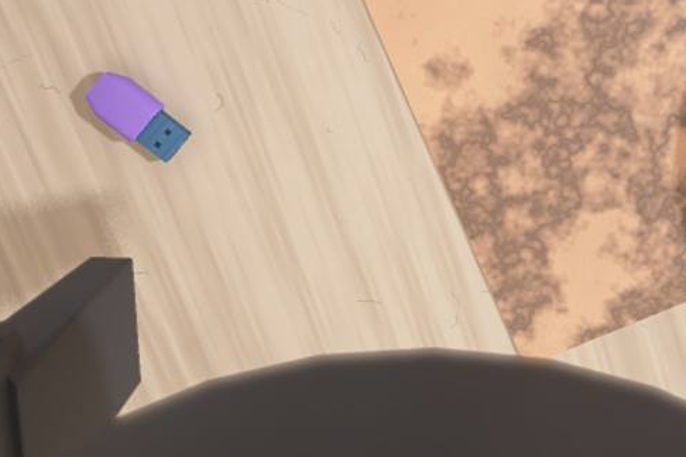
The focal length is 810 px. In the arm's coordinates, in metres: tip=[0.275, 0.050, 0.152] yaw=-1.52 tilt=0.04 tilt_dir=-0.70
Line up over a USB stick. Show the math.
USB stick: pixel (136, 114)
Spot straight below the gripper: (427, 144)
Error right in the image ≈ -0.092 m
Error up in the image ≈ 0.011 m
Image right, in the arm's axes = (cos(yaw), sin(yaw)) = (cos(-1.52), sin(-1.52)) = (0.051, -0.999)
Image up, in the arm's axes = (-sin(yaw), cos(yaw)) = (0.999, 0.051)
Move = error right · image right + error up · image up = -0.092 · (0.051, -0.999) + 0.011 · (0.999, 0.051) = (0.006, 0.092) m
Goal = tip + move = (0.275, 0.050) + (0.006, 0.092) = (0.281, 0.142) m
Distance to move = √(0.006² + 0.092²) = 0.092 m
Lined up before the move (within 0.02 m)? 0.092 ≥ 0.02, so no
